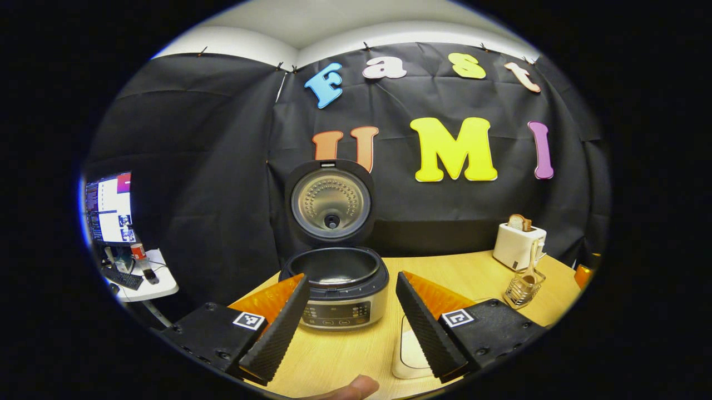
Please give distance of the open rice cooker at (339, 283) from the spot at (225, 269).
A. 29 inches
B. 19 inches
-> A
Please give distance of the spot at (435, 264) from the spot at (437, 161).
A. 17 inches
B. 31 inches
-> A
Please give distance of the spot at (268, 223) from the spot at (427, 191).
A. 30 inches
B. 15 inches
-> A
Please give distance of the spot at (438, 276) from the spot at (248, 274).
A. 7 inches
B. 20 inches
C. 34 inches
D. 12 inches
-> C
